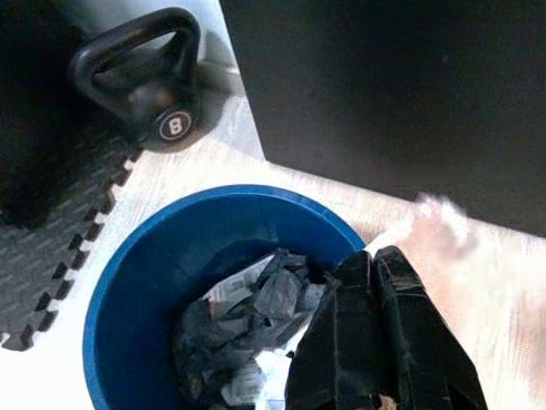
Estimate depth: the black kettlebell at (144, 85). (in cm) 75.6 centimeters
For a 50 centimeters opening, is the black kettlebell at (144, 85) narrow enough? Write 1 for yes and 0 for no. 1
